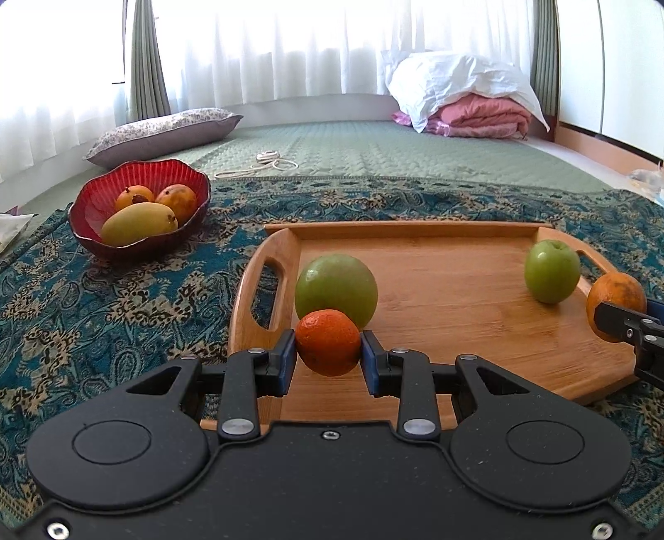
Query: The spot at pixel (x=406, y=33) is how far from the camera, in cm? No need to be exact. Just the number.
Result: 122
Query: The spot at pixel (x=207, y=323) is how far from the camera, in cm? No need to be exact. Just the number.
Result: 23
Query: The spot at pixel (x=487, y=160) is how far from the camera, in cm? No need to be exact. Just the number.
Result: 76
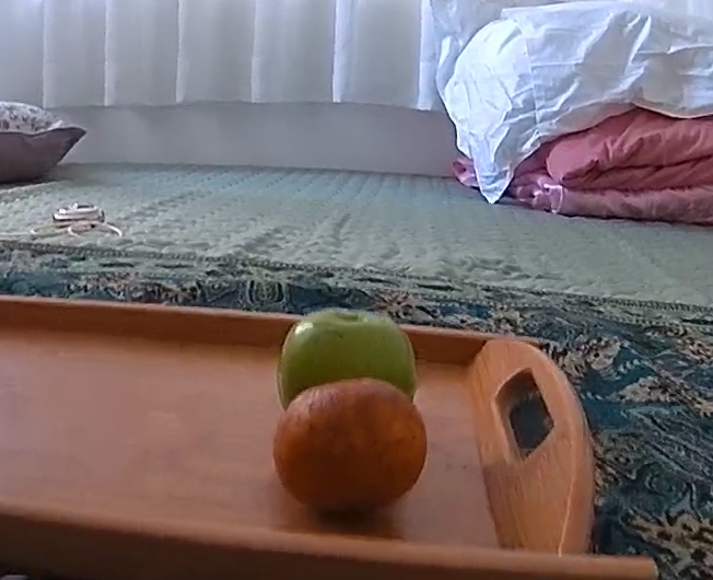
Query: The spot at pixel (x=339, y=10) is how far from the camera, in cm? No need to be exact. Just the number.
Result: 167
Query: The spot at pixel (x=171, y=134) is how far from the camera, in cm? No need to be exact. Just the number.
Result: 176
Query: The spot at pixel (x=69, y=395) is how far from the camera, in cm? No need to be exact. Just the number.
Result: 36
